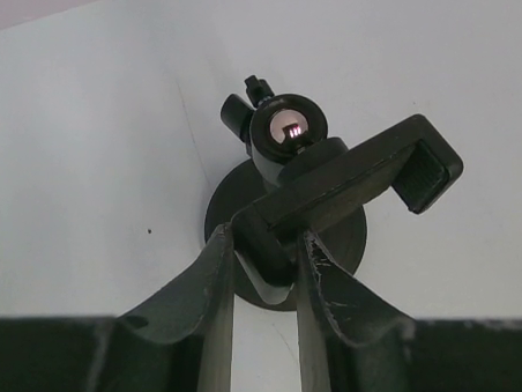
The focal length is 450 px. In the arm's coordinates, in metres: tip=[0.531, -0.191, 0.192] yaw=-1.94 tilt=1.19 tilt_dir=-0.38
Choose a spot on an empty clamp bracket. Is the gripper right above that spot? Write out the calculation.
Empty clamp bracket: at (363, 174)
Going straight down, the gripper lands at: (269, 224)
Error right in the picture ≈ 0.028 m
Error up in the picture ≈ 0.011 m
Picture right, in the arm's axes = (cos(yaw), sin(yaw)) = (cos(-1.94), sin(-1.94)) = (-0.361, -0.933)
Picture up, in the arm's axes = (-sin(yaw), cos(yaw)) = (0.933, -0.361)
Move = error right × picture right + error up × picture up = 0.028 × (-0.361, -0.933) + 0.011 × (0.933, -0.361) = (0.000, -0.030) m
New position = tip + move = (0.531, -0.191) + (0.000, -0.030) = (0.531, -0.221) m
Distance to move = √(0.000² + (-0.030)²) = 0.030 m
Lined up (within 0.02 m)? 0.030 ≥ 0.02, so no
